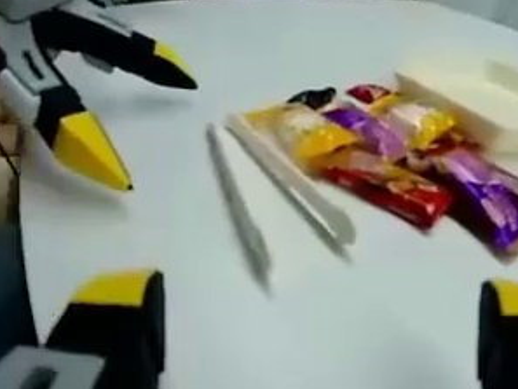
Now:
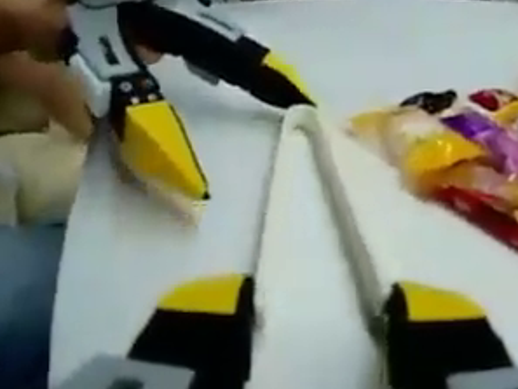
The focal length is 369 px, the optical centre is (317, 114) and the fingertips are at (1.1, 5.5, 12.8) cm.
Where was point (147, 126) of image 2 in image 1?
[77, 133]
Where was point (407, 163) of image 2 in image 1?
[296, 150]
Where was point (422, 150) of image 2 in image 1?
[309, 139]
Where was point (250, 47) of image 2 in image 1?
[141, 41]
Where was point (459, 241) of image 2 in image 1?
[345, 209]
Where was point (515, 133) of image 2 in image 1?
[386, 122]
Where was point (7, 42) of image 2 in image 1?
out of view
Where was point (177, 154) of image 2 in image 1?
[103, 154]
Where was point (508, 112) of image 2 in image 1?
[381, 104]
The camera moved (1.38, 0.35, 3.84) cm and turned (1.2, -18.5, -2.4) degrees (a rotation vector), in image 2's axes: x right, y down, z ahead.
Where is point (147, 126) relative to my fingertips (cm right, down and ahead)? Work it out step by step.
Match in image 1: (77, 133)
Lens distortion: too large to triangulate
Estimated depth ≈ 14.0 cm
Right of the camera ≈ -7.0 cm
Down from the camera ≈ 0.5 cm
Offset = (right, down, depth) − fingertips = (-7.0, 0.5, 14.0) − (1.1, 5.5, 12.8) = (-8.1, -5.0, 1.2) cm
Would closing now pinch that exact spot? no
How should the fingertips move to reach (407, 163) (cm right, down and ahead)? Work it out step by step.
Match in image 1: (296, 150)
Lens distortion: small
With the camera's turn undone = (296, 150) rotated by (-1.2, 18.5, 2.4) degrees = (416, 161)
Shift in x = 416 − 407 = 9 px, too small to triangulate
Estimated depth ≈ 18.3 cm
Right of the camera ≈ 4.6 cm
Down from the camera ≈ 2.5 cm
Offset = (right, down, depth) − fingertips = (4.6, 2.5, 18.3) − (1.1, 5.5, 12.8) = (3.5, -3.0, 5.5) cm
Would closing now pinch that exact spot? no
